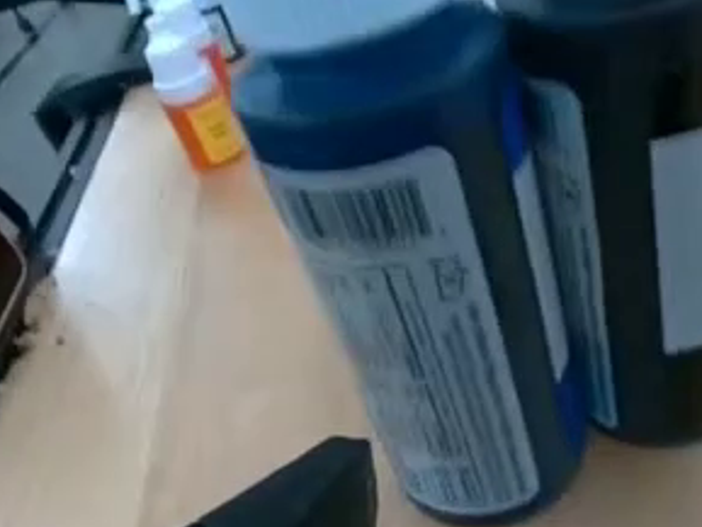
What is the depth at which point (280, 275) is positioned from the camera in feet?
0.691

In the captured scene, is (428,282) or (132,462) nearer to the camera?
(428,282)

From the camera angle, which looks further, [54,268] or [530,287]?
[54,268]

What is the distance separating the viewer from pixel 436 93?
0.089 metres

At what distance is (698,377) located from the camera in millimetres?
116

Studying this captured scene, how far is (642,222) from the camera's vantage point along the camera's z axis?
0.103 metres

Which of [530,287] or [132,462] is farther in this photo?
[132,462]

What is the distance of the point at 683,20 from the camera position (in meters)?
0.087

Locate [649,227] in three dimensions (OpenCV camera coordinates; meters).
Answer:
(0.041, -0.005, 0.103)

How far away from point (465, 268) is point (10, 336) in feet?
0.507

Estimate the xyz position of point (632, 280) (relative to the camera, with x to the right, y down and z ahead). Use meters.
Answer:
(0.041, 0.002, 0.109)

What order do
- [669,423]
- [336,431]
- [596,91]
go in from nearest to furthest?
[596,91] → [669,423] → [336,431]

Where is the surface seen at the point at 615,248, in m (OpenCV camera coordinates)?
(0.037, -0.002, 0.107)

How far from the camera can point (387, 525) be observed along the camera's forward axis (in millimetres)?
134

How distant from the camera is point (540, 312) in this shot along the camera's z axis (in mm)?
110

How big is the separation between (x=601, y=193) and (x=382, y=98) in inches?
1.34

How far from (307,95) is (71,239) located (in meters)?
0.193

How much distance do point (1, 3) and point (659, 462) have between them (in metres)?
0.587

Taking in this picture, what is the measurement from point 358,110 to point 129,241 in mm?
177

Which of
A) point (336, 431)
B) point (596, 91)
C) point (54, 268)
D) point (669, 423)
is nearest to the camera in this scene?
point (596, 91)

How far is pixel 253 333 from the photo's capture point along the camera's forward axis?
193 millimetres

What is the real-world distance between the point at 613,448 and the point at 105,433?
11.0cm

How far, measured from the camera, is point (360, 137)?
9.0 centimetres
